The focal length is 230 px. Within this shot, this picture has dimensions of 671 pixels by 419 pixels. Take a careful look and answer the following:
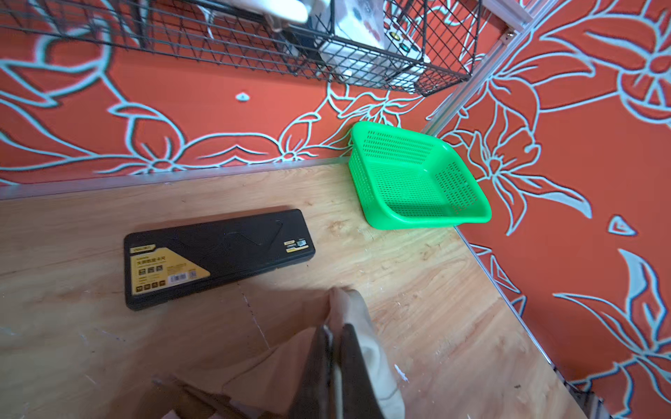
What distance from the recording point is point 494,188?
0.65 meters

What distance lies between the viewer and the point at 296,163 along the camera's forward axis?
535 mm

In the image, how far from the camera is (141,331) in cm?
27.3

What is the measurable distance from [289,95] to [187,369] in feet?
1.28

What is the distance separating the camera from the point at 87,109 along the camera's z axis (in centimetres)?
28.0

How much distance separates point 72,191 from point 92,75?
16.0 cm

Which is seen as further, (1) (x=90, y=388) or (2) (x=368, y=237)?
(2) (x=368, y=237)

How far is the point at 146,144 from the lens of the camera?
34.7 cm

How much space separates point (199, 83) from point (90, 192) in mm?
206

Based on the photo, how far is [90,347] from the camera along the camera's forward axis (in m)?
0.25

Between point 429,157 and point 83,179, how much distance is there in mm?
751

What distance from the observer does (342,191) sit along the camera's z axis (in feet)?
1.78

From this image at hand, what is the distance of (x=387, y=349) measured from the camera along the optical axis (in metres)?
0.39

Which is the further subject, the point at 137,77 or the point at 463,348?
the point at 463,348

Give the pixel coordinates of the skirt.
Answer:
(367,326)

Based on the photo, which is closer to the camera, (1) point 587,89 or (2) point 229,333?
(2) point 229,333

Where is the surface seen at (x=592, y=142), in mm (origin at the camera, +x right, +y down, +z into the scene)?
(527, -117, 488)

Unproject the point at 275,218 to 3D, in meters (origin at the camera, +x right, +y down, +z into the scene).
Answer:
(-0.109, 0.025, 0.400)
